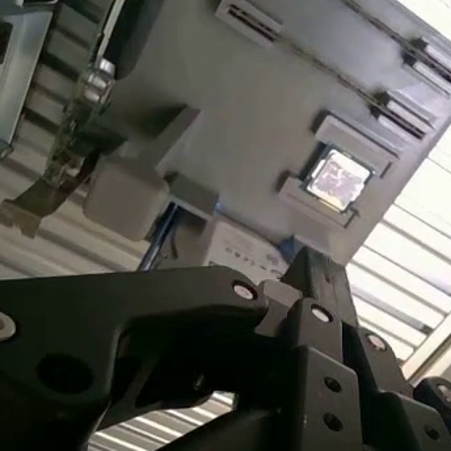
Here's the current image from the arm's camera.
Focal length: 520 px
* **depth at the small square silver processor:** 0.340 metres
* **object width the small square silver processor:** 0.034 metres
